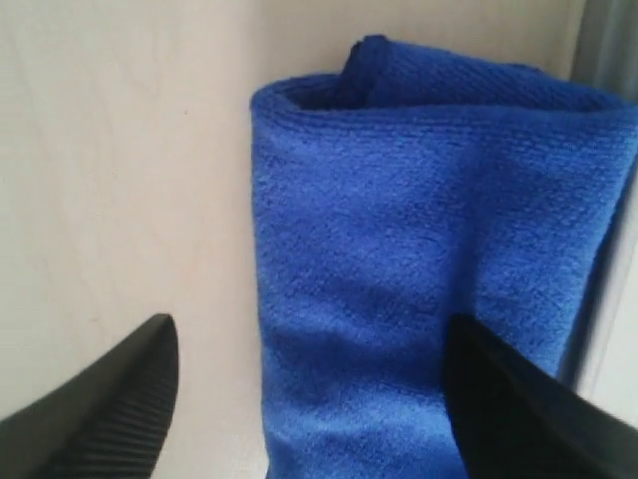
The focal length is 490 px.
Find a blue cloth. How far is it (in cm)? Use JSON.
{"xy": [399, 239], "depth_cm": 11.4}
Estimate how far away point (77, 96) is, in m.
0.13
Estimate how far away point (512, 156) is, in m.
0.10
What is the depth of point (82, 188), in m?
0.14
